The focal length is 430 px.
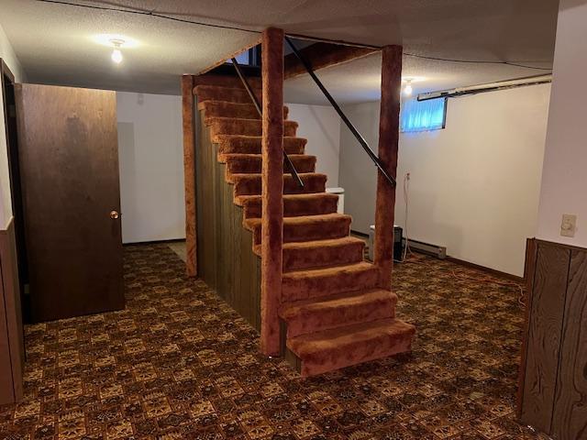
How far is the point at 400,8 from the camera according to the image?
2.42 m

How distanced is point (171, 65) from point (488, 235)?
13.5ft

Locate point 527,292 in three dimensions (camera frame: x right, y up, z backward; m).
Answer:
(1.26, -0.39, -2.32)

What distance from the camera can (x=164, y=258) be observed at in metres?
5.93

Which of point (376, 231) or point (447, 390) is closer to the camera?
point (447, 390)

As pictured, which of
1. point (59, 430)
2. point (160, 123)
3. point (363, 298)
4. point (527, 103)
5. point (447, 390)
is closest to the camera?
point (59, 430)

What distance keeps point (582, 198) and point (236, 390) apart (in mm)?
2178

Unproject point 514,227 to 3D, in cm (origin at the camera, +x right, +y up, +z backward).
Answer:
(254, -9, -498)

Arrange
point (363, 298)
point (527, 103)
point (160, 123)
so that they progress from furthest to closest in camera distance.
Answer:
point (160, 123) > point (527, 103) > point (363, 298)

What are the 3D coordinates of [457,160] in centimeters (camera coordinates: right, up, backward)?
(216, 78, -570)

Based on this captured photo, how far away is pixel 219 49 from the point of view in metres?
3.46

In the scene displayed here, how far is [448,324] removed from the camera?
377 cm

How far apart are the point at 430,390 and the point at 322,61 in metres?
2.85

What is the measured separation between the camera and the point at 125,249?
20.9 ft

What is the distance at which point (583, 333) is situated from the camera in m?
2.10

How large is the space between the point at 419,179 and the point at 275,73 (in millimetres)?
3958

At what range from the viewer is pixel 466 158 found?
5.56 m

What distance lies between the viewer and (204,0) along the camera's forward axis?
7.52 feet

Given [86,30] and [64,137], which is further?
[64,137]

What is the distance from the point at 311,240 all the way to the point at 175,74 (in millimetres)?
2481

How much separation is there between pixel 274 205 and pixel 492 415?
72.6 inches

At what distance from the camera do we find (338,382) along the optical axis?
9.26 ft

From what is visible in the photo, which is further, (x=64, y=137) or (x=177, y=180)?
(x=177, y=180)
